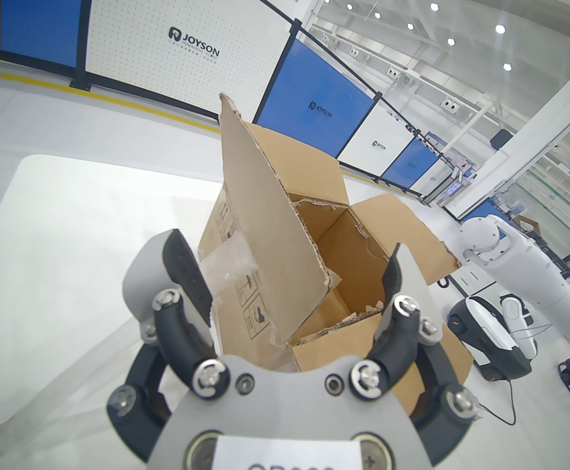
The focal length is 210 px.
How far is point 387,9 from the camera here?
188.14 inches

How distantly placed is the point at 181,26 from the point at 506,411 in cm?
393.5

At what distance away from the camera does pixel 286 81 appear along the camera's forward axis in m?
2.14

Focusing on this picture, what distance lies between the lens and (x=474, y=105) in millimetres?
4876

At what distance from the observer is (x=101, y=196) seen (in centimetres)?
36.2

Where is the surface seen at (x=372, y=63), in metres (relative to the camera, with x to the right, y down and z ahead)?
(1.971, -4.127, 4.908)

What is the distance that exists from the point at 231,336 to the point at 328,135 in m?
3.03

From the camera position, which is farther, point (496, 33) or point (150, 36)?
point (496, 33)

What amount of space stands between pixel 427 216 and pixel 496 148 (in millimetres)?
2783

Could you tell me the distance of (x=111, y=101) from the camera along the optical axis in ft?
5.29

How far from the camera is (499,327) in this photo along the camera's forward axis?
63.19 inches

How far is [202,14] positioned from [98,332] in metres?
2.24

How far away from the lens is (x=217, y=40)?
5.483ft

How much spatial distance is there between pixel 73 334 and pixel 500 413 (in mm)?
2537

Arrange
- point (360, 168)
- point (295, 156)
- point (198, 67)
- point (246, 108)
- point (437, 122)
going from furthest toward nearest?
point (437, 122) → point (360, 168) → point (246, 108) → point (198, 67) → point (295, 156)

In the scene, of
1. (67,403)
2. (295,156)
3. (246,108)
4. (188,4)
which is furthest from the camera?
(246,108)

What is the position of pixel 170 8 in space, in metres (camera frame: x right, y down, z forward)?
(-0.874, -1.653, 1.406)

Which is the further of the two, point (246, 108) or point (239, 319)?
point (246, 108)

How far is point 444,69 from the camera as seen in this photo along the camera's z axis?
195.37 inches

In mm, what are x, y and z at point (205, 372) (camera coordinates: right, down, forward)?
(-25, 41, 62)

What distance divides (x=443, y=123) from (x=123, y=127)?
6597 millimetres

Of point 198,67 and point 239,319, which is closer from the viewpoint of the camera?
point 239,319

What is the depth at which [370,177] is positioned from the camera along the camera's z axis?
3.86 meters
